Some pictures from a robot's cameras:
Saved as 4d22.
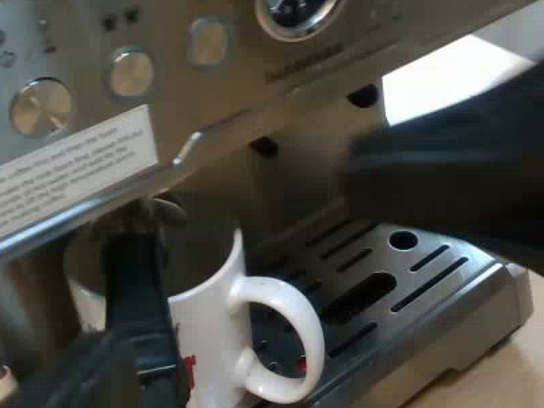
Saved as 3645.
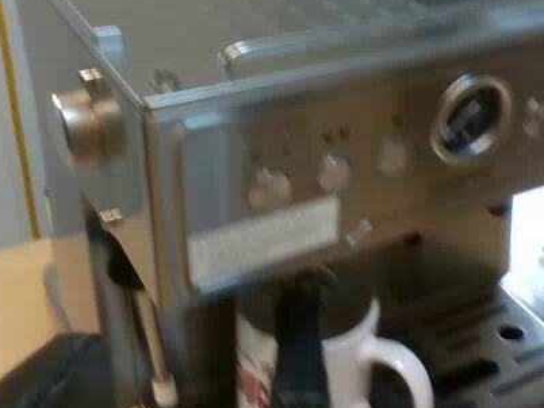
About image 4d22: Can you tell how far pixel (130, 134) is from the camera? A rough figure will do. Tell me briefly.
From the lens, pixel (130, 134) is about 11 inches away.

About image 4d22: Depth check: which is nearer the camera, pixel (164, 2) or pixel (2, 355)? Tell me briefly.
Of pixel (164, 2) and pixel (2, 355), the lower depth value goes to pixel (164, 2).

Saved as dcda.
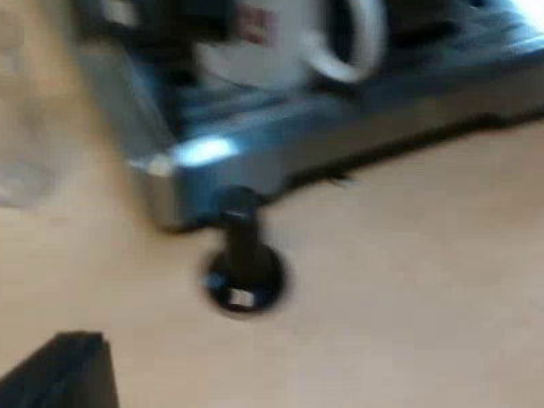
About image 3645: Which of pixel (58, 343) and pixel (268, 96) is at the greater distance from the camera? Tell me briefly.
Between pixel (58, 343) and pixel (268, 96), the greater distance from the camera belongs to pixel (268, 96).

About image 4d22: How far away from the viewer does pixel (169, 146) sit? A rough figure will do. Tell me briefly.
The range from the camera to pixel (169, 146) is 11 inches.

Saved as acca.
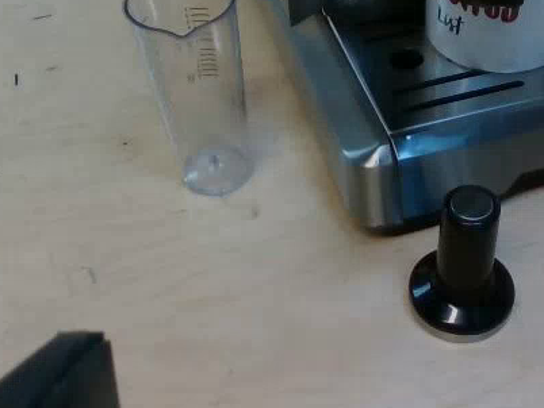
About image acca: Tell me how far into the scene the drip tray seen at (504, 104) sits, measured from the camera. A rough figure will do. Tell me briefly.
The drip tray seen at (504, 104) has a depth from the camera of 16 inches.

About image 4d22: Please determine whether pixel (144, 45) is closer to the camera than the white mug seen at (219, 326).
Yes

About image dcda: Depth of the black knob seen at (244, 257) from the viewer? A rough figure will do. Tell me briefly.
The distance between the lens and the black knob seen at (244, 257) is 17 inches.

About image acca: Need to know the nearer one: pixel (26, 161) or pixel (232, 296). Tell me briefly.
Comparing how far pixel (26, 161) and pixel (232, 296) are from the camera, the nearer is pixel (232, 296).

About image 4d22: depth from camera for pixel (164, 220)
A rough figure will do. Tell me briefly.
Pixel (164, 220) appears at a camera distance of 15 inches.

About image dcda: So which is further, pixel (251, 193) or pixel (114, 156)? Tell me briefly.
Seen from the camera, of pixel (251, 193) and pixel (114, 156) the further one is pixel (114, 156).

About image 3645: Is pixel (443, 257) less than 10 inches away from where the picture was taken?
No

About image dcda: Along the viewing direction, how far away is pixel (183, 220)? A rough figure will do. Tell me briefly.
Seen from the camera, pixel (183, 220) lies at a depth of 19 inches.

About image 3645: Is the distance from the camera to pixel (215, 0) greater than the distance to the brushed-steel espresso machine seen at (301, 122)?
Yes

